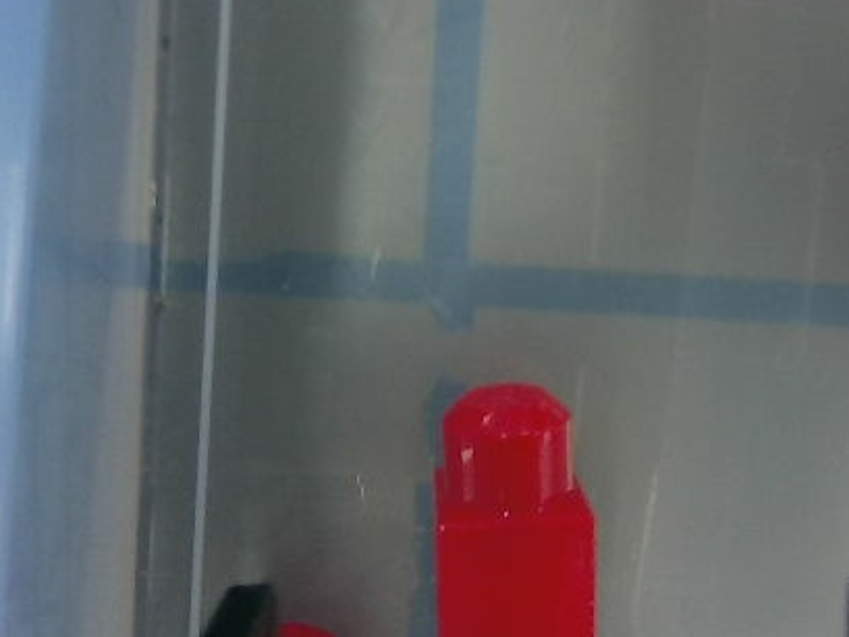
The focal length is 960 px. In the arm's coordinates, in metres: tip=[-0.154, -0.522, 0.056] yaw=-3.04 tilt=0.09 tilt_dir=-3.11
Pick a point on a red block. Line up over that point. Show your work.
Red block: at (515, 534)
Going straight down, the gripper lands at: (539, 549)
Gap right in the image ≈ -0.005 m
Gap up in the image ≈ 0.003 m
Image right, in the arm's axes = (cos(yaw), sin(yaw)) = (cos(-3.04), sin(-3.04)) = (-0.995, -0.101)
Image up, in the arm's axes = (-sin(yaw), cos(yaw)) = (0.101, -0.995)
Move = gap right × image right + gap up × image up = -0.005 × (-0.995, -0.101) + 0.003 × (0.101, -0.995) = (0.005, -0.002) m
Goal = tip + move = (-0.154, -0.522) + (0.005, -0.002) = (-0.149, -0.524) m
Distance to move = √(0.005² + (-0.002)²) = 0.005 m
Already lined up (within 0.02 m)? 0.005 < 0.02, so yes
